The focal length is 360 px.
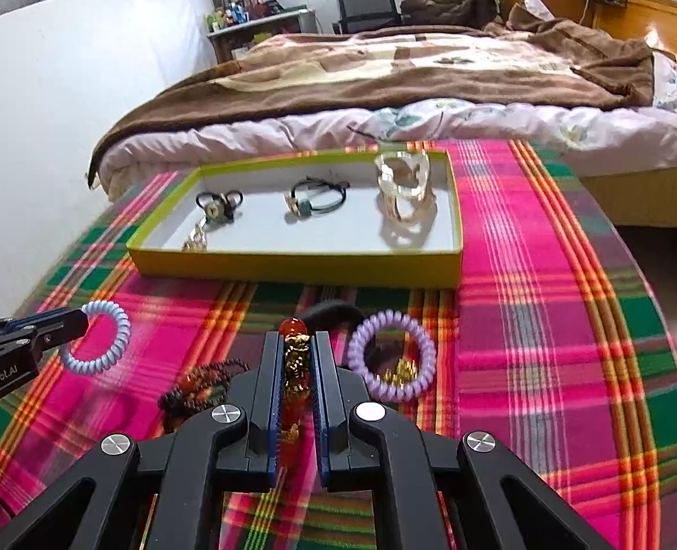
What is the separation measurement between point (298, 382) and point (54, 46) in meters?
1.775

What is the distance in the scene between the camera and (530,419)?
15.9 cm

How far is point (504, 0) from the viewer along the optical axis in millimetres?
1763

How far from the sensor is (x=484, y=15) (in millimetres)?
1823

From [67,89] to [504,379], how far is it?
1.779 m

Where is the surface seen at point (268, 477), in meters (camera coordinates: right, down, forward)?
(-0.014, 0.044, 0.067)

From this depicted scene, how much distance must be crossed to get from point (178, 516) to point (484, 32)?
87.27 inches

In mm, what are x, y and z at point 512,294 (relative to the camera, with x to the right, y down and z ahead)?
(119, 15, 223)

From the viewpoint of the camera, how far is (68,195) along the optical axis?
119.0 cm

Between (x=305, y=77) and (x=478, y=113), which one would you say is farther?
(x=305, y=77)

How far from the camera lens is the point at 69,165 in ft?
3.861

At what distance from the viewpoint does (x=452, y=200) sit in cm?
29.5

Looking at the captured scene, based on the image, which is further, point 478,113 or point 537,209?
point 478,113

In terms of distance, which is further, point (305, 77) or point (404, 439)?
point (305, 77)

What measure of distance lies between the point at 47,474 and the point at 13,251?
131.1 cm

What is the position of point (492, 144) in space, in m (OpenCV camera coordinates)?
(0.190, -0.152, 0.384)

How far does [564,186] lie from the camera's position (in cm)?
30.5

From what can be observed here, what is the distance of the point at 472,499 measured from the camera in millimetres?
60

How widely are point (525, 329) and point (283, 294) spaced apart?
0.169 metres

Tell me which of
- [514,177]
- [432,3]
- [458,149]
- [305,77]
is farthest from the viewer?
[432,3]

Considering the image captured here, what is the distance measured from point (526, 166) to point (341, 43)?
1.297 metres

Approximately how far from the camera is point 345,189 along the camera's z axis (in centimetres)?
34.3

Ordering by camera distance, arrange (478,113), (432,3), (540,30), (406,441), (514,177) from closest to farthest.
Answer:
(406,441) < (514,177) < (478,113) < (540,30) < (432,3)
